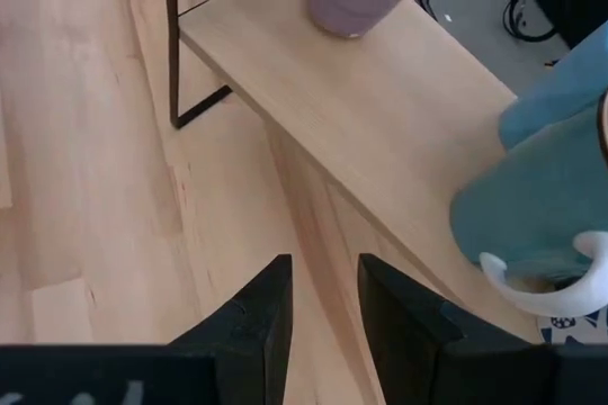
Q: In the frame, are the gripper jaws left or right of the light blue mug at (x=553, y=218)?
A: left
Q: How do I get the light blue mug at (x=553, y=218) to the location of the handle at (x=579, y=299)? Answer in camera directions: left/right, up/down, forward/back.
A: 1 mm to the right, 39 mm down, 17 mm back
